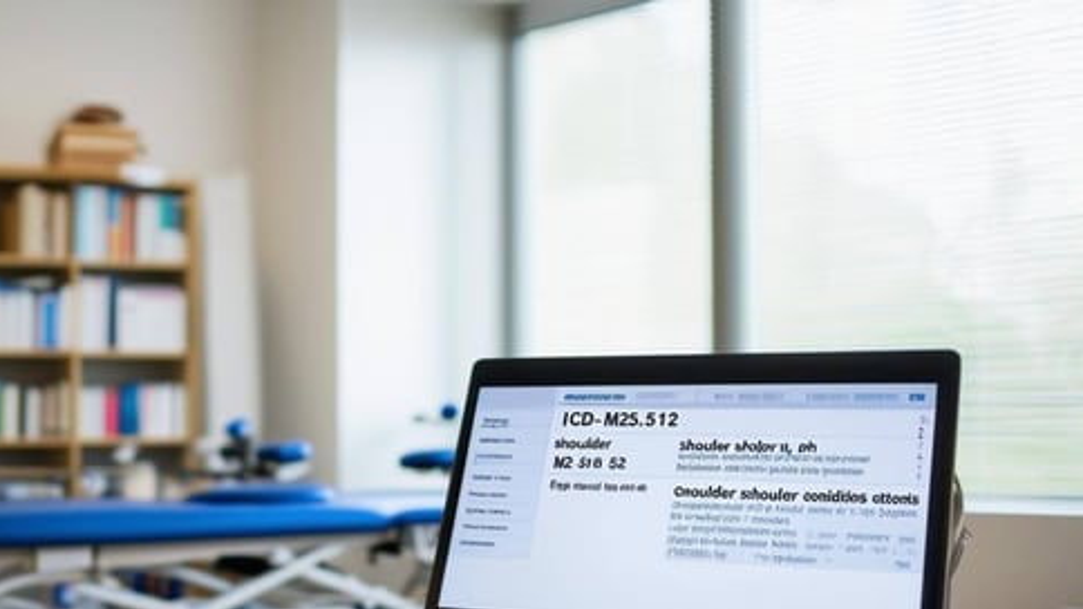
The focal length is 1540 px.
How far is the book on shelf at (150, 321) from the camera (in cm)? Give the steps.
Edges: (114, 317), (187, 317)
Real size ≈ 28.1 cm
Size in pixels = 187 - 114 = 73 px
Depth = focal length * real size / size in pixels = 1540 * 28.1 / 73 = 592.8 cm
